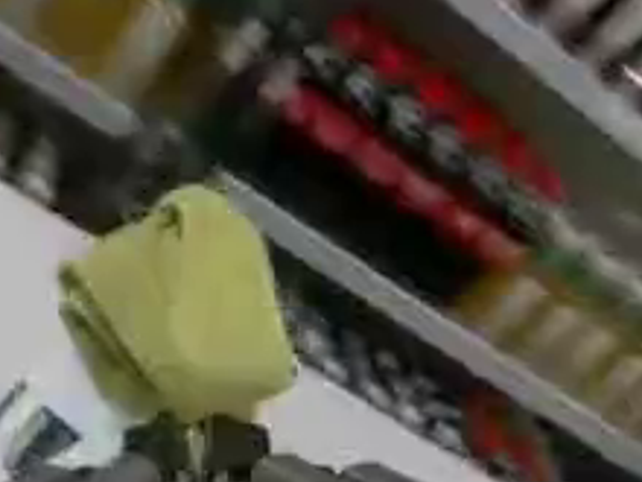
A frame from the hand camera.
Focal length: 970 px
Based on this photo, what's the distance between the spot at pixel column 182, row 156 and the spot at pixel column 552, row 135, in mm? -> 783mm.
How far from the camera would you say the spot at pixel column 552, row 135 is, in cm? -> 163.4cm.
